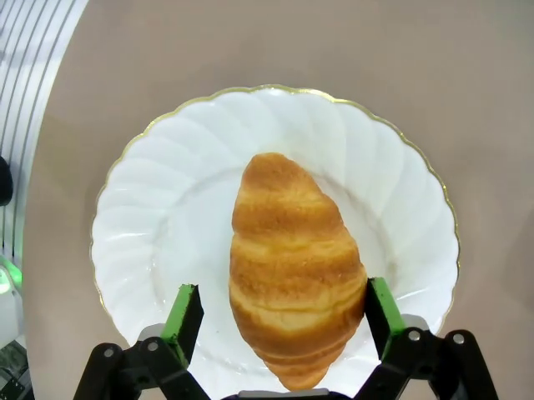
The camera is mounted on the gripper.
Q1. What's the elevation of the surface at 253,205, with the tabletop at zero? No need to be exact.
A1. 35 mm

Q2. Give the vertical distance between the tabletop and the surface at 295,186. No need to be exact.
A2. 32 mm

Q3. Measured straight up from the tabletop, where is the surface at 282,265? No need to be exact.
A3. 45 mm

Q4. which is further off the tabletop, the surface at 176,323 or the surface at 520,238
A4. the surface at 176,323

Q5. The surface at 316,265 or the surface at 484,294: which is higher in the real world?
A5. the surface at 316,265

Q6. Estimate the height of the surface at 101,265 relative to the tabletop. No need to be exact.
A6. 16 mm

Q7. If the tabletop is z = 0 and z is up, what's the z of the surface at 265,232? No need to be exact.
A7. 39 mm

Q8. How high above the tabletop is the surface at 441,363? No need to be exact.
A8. 88 mm

